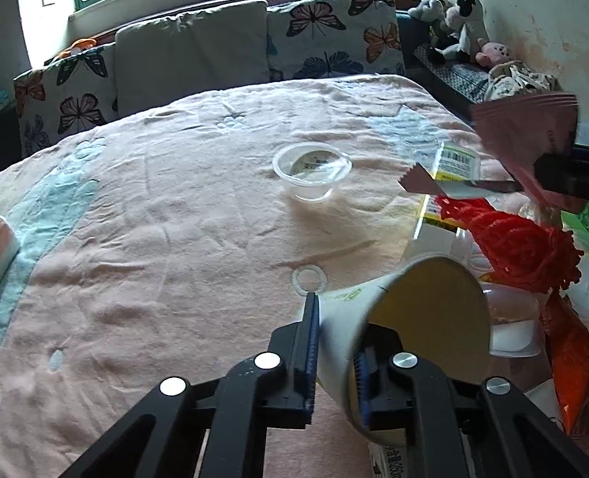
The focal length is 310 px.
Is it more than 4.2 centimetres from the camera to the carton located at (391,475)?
yes
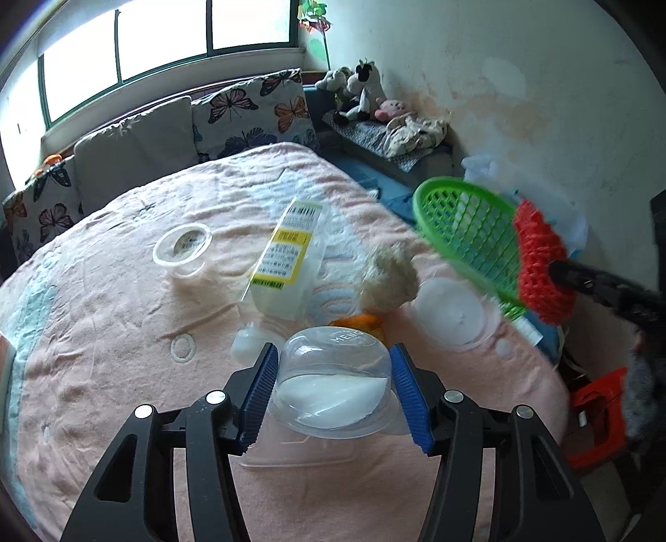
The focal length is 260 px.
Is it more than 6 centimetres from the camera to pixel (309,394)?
yes
